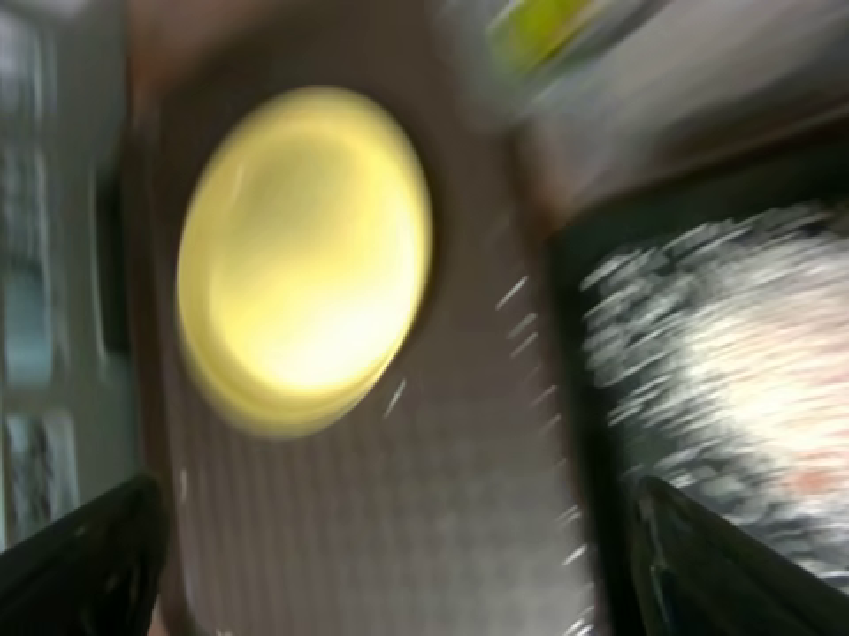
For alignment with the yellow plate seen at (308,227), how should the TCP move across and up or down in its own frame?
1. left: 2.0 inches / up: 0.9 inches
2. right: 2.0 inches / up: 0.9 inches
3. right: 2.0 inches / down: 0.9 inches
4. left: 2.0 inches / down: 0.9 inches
4
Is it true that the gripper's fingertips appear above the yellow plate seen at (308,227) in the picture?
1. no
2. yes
1
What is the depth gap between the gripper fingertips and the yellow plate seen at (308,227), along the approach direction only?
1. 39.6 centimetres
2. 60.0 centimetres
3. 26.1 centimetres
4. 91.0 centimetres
3
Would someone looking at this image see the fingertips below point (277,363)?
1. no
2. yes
2
